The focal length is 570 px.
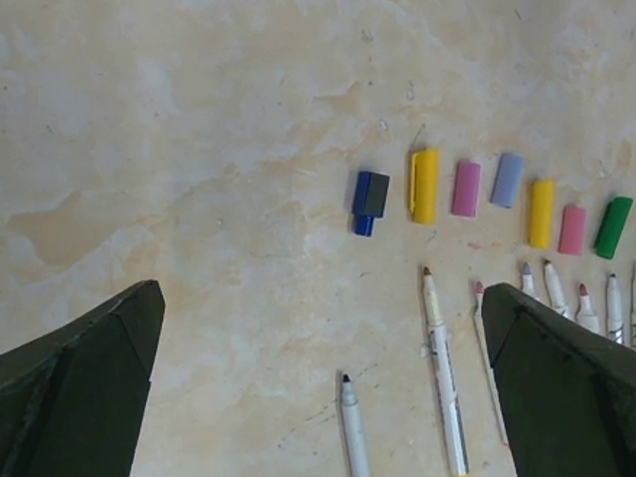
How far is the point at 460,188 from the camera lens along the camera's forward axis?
12.56 inches

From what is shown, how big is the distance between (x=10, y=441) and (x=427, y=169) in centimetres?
25.5

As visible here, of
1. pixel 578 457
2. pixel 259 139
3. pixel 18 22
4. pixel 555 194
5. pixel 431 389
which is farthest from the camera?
pixel 555 194

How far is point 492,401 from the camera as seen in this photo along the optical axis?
0.347 metres

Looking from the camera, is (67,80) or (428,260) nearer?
(67,80)

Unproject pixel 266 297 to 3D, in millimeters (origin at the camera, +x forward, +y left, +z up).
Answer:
(283, 26, -29)

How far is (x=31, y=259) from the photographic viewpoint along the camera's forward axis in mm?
239

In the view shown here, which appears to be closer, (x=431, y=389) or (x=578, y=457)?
(x=578, y=457)

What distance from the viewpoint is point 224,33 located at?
0.264 metres

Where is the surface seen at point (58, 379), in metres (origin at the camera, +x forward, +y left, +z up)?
(0.093, 0.043, -0.023)

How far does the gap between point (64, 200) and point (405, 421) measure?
0.705 ft

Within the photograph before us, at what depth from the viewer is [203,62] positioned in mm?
261

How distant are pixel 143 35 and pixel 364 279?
0.162 m

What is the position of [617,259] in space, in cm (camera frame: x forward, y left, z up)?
(38.3, -20.5, -1.4)

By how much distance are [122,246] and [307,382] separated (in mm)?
117

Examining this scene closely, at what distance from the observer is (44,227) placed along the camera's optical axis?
0.240m

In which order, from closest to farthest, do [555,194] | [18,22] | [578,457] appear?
[578,457]
[18,22]
[555,194]

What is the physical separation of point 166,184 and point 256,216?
0.149 ft

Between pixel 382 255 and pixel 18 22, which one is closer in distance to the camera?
pixel 18 22

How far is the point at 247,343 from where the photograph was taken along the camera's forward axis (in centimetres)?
28.1

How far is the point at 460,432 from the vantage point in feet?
1.082

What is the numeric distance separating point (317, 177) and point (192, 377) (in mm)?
116

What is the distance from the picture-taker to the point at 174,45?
25.5 centimetres
